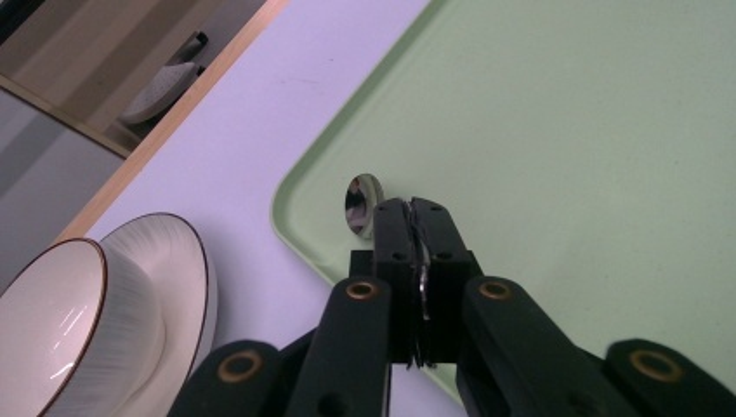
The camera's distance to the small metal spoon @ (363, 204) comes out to 210 millimetres.
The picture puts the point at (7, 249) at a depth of 1129 millimetres.
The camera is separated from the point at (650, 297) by 149 millimetres.
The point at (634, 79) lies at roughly 193 millimetres from the camera.
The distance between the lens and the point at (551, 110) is 206 millimetres.
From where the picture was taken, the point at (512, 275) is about 176 millimetres away.
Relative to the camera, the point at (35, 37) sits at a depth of 1021 millimetres.
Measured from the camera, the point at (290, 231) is 248 millimetres away.
